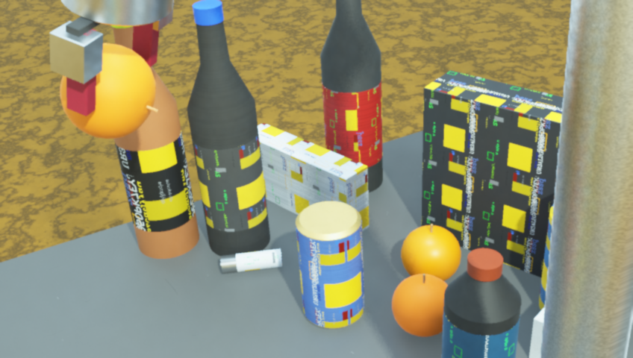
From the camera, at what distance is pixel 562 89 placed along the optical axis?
105.50 inches

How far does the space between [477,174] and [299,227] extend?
0.22 m

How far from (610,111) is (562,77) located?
8.418 feet

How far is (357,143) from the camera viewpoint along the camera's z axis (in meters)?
0.96

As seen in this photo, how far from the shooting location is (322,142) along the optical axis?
2.46 metres

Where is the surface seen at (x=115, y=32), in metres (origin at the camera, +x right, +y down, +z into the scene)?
(-0.211, -0.154, 0.788)

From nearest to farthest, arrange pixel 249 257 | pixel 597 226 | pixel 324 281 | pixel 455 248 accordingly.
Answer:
pixel 597 226, pixel 324 281, pixel 455 248, pixel 249 257

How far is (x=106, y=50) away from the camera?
607 mm

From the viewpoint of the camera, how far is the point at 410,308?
740 millimetres

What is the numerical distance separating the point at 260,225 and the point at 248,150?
105 mm

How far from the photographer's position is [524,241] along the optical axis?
0.83 meters

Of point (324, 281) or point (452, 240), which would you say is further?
point (452, 240)

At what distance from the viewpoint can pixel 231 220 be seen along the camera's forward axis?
872 mm

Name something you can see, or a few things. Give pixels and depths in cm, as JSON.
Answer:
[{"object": "bottle", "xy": [226, 143], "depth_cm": 82.0}, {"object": "battery", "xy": [251, 261], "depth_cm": 86.8}, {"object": "can", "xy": [331, 263], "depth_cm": 73.8}]

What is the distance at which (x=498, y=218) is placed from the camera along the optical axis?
83.9cm

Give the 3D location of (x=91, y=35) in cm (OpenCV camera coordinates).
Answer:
(-16.2, -10.4, 54.3)

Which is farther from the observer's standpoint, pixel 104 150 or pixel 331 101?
pixel 104 150

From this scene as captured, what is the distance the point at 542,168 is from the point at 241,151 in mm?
321
